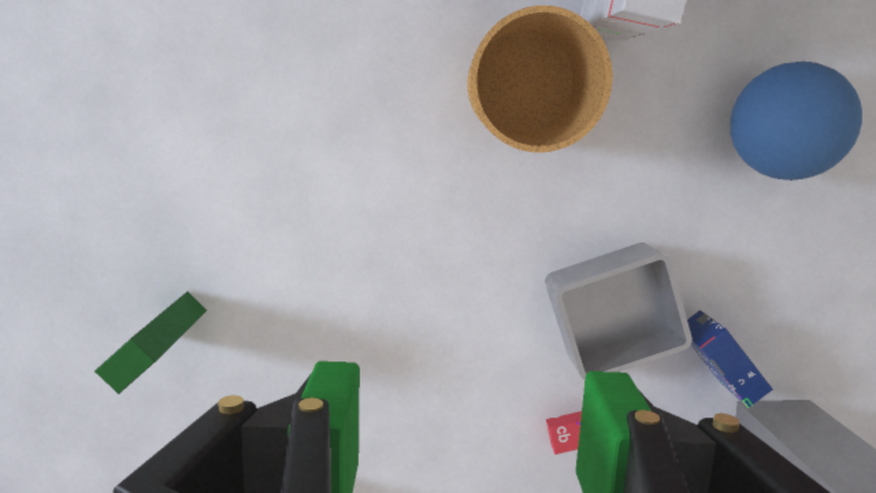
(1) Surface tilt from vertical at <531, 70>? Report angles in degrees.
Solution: 90
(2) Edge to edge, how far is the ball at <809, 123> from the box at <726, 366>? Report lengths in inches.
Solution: 4
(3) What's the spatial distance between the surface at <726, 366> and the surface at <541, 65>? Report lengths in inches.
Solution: 8
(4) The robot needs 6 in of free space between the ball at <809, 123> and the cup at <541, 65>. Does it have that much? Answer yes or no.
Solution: No.
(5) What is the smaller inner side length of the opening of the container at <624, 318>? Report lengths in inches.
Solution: 2
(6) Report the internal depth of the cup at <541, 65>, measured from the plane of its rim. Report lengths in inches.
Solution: 2
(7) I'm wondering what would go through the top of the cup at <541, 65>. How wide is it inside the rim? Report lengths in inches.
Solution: 3
